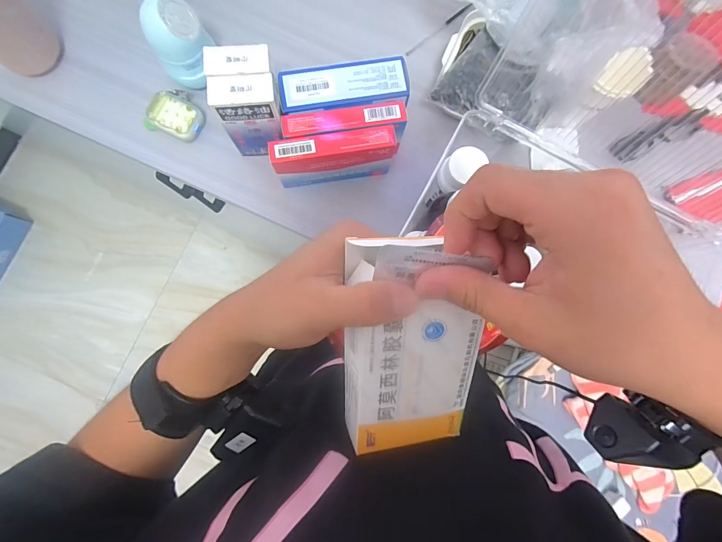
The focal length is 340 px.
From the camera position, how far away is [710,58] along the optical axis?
418 millimetres

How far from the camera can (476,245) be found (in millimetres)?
173

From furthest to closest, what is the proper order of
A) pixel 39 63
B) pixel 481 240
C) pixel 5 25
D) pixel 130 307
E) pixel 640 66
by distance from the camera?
pixel 130 307 > pixel 39 63 > pixel 5 25 > pixel 640 66 > pixel 481 240

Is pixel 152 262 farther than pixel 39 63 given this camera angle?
Yes

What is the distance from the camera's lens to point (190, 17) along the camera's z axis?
0.388m

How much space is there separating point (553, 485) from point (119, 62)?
66.9 centimetres

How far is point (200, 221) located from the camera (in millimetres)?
1315

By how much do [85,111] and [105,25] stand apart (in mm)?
119

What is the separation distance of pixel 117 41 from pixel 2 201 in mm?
1327

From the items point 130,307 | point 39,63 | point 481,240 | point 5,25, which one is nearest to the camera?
point 481,240

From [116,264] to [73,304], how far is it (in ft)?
0.844

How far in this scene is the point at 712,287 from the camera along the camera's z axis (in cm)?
47.2

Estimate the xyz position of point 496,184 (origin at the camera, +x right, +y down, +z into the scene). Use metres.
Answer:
(0.055, -0.035, 0.139)

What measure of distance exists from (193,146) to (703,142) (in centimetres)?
74.8

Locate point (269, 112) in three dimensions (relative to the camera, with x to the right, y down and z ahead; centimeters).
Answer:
(-9.8, -17.0, 36.7)

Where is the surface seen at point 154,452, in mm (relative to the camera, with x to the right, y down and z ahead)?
(-145, 127, 240)

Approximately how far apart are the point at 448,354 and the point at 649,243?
0.109 meters

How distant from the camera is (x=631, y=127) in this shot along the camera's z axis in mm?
501

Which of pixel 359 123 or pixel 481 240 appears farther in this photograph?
pixel 359 123

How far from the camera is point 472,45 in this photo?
1.384 ft

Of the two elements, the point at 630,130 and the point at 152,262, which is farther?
the point at 152,262

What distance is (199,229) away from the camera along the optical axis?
4.341 feet

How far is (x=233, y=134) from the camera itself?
0.400 m
